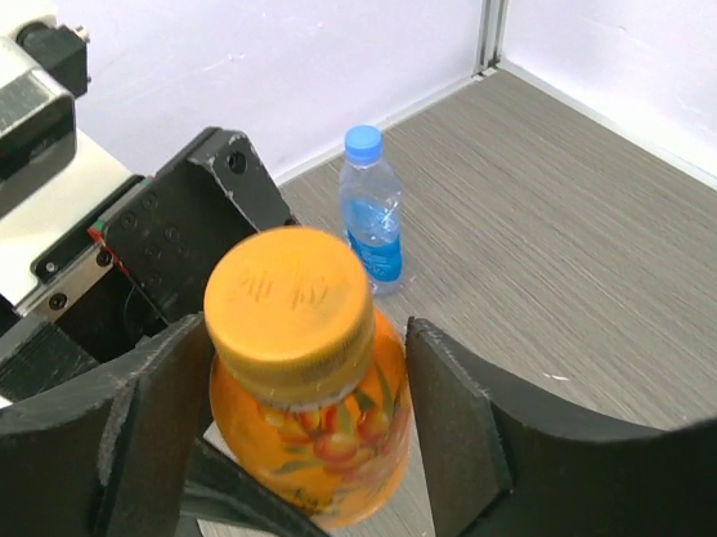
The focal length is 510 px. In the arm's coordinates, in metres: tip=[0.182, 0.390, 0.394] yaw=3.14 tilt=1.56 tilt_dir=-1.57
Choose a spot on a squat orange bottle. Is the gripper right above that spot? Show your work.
Squat orange bottle: pixel (309, 383)
Where the gripper would land: (303, 330)
Gap right in the image: about 0.006 m
Gap up in the image: about -0.030 m
Image right, in the arm's axes = (cos(yaw), sin(yaw)) = (cos(3.14), sin(3.14)) = (-1.000, 0.002)
Image up, in the arm's axes = (-sin(yaw), cos(yaw)) = (-0.002, -1.000)
Move = gap right * image right + gap up * image up = 0.006 * (-1.000, 0.002) + (-0.030) * (-0.002, -1.000) = (-0.006, 0.030) m
New position = tip + move = (0.182, 0.390) + (-0.006, 0.030) = (0.176, 0.420) m
Length of the move = sqrt((-0.006)^2 + 0.030^2) = 0.031 m
Lined up (within 0.02 m)? 0.031 >= 0.02, so no
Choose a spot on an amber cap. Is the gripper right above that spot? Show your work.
Amber cap: pixel (290, 309)
Where the gripper would land: (303, 330)
Gap right in the image: about 0.004 m
Gap up in the image: about -0.019 m (measured in the arm's xy plane; from this camera angle, the point appears above the landing spot)
Image right, in the arm's axes = (cos(yaw), sin(yaw)) = (cos(3.14), sin(3.14)) = (-1.000, 0.002)
Image up, in the arm's axes = (-sin(yaw), cos(yaw)) = (-0.002, -1.000)
Move = gap right * image right + gap up * image up = 0.004 * (-1.000, 0.002) + (-0.019) * (-0.002, -1.000) = (-0.004, 0.019) m
New position = tip + move = (0.182, 0.390) + (-0.004, 0.019) = (0.178, 0.409) m
Length of the move = sqrt((-0.004)^2 + 0.019^2) = 0.019 m
Lined up (within 0.02 m)? 0.019 < 0.02, so yes
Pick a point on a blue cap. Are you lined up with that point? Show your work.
Blue cap: pixel (364, 141)
Where the gripper would land: (303, 330)
Gap right in the image: about 0.022 m
Gap up in the image: about 0.277 m
Image right, in the arm's axes = (cos(yaw), sin(yaw)) = (cos(3.14), sin(3.14)) = (-1.000, 0.002)
Image up, in the arm's axes = (-sin(yaw), cos(yaw)) = (-0.002, -1.000)
Move = gap right * image right + gap up * image up = 0.022 * (-1.000, 0.002) + 0.277 * (-0.002, -1.000) = (-0.023, -0.277) m
New position = tip + move = (0.182, 0.390) + (-0.023, -0.277) = (0.159, 0.113) m
Length of the move = sqrt((-0.023)^2 + (-0.277)^2) = 0.278 m
Lined up (within 0.02 m)? 0.278 >= 0.02, so no
